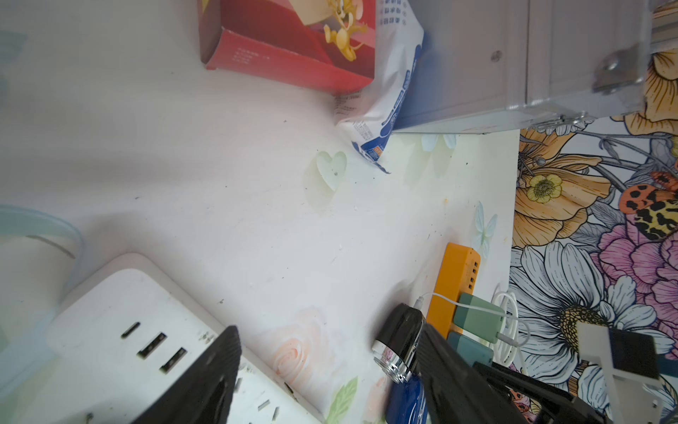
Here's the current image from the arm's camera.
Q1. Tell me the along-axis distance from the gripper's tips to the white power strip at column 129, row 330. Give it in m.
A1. 0.013 metres

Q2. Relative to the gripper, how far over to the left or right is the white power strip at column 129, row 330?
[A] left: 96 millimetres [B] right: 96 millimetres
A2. A

